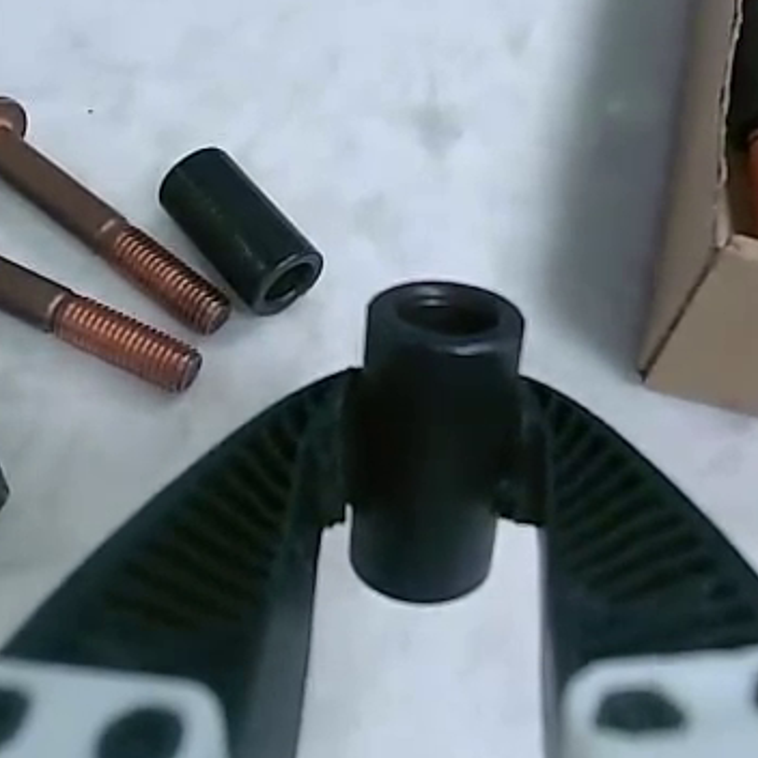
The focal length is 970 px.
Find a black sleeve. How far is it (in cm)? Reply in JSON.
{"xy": [440, 380], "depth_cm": 11.1}
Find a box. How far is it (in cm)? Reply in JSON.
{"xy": [711, 166], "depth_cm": 15.8}
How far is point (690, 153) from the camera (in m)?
0.184
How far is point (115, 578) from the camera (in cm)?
9.1
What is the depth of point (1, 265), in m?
0.179
